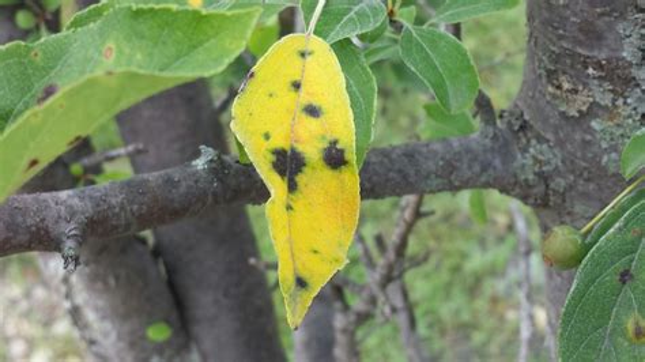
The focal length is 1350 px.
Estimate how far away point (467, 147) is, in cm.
47.8
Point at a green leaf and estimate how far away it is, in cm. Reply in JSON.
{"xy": [358, 94], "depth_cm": 38.0}
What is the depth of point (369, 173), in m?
0.455
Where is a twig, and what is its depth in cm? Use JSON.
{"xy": [112, 155], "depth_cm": 60.6}
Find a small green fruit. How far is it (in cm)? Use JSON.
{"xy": [562, 248], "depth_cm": 42.1}
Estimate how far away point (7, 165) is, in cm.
30.3
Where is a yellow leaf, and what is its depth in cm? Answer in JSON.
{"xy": [302, 162], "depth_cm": 35.7}
